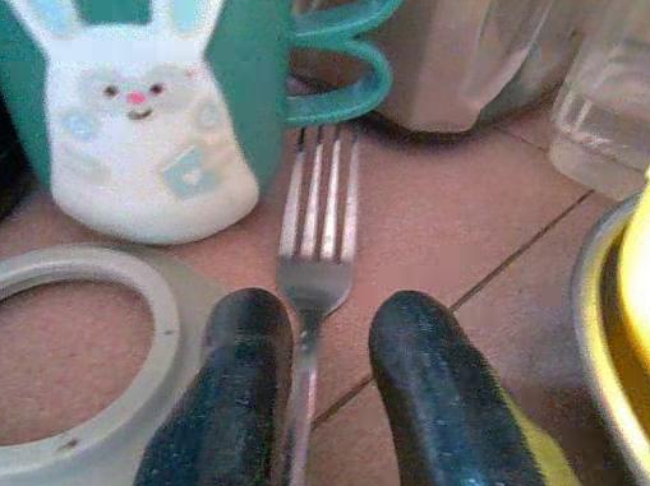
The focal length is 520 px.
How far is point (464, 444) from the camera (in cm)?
6.0
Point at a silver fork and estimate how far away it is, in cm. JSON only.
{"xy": [314, 273], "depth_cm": 15.9}
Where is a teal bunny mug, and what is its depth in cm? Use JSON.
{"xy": [152, 110], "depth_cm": 11.6}
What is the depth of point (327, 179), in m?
0.19
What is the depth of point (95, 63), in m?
0.11
